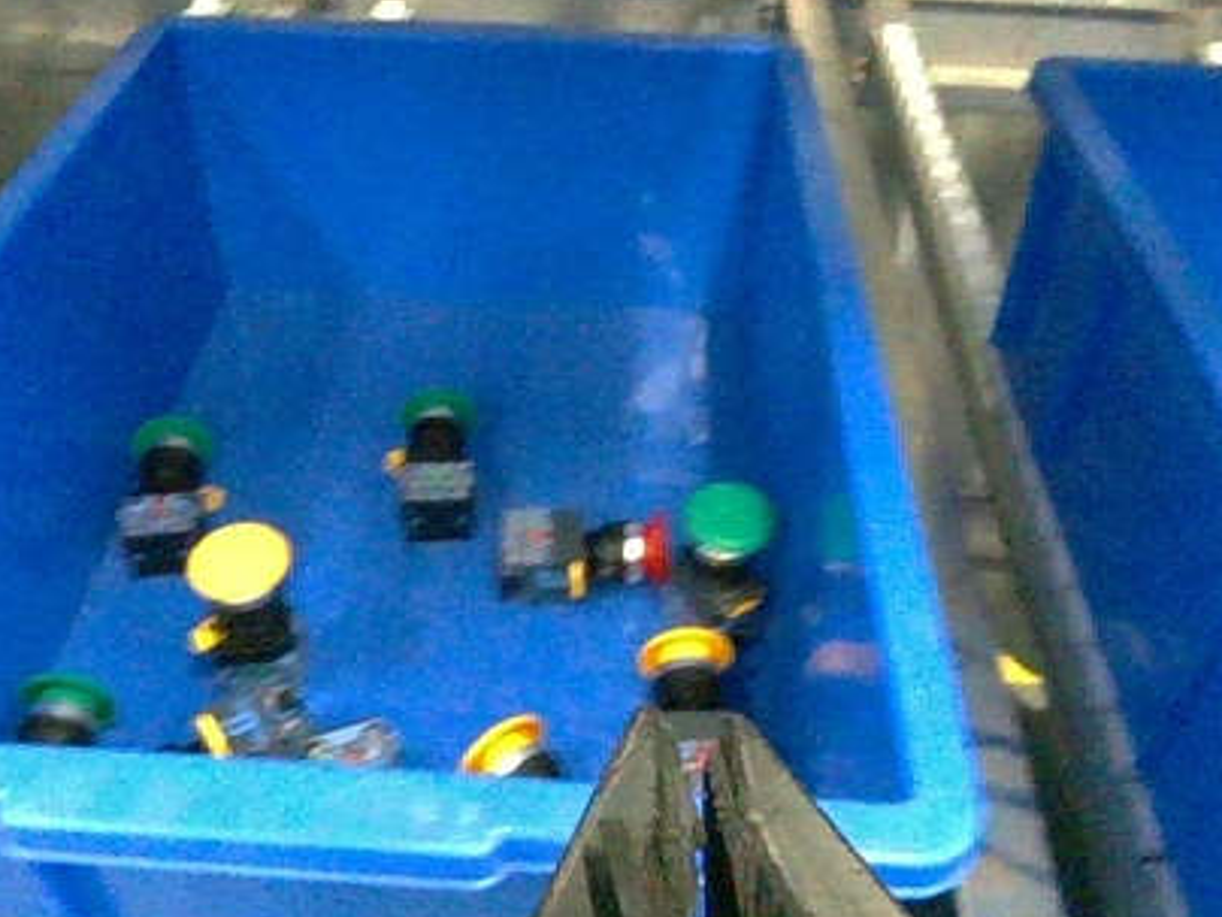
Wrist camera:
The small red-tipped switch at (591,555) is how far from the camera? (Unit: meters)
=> ~0.567m
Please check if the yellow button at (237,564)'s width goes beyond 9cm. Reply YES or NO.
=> NO
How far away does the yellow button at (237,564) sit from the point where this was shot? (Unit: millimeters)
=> ~516mm
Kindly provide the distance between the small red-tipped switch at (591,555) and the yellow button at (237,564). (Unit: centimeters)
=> ~16.0cm
